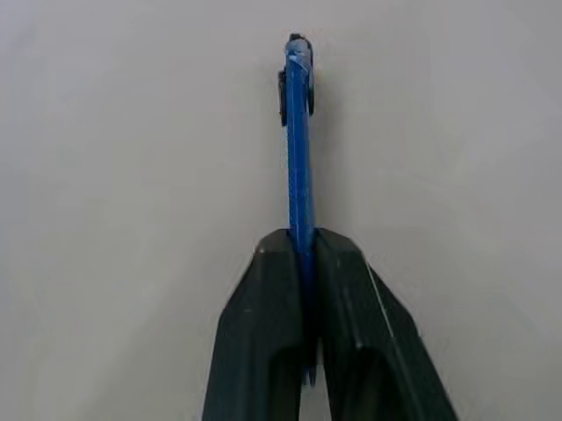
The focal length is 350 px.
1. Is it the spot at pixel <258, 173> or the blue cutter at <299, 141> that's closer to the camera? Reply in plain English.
When the spot at pixel <258, 173> and the blue cutter at <299, 141> are compared by distance to the camera, the closer is the blue cutter at <299, 141>.
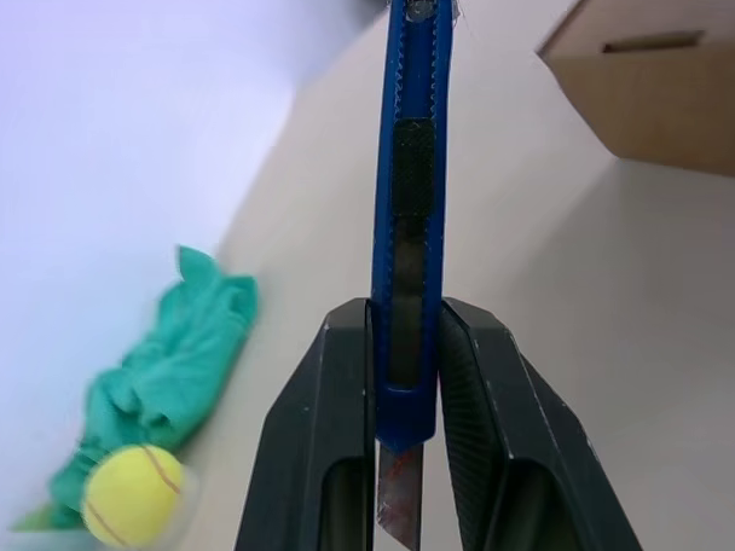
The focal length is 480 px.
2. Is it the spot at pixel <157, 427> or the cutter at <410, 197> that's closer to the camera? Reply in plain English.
When the spot at pixel <157, 427> and the cutter at <410, 197> are compared by distance to the camera, the closer is the cutter at <410, 197>.
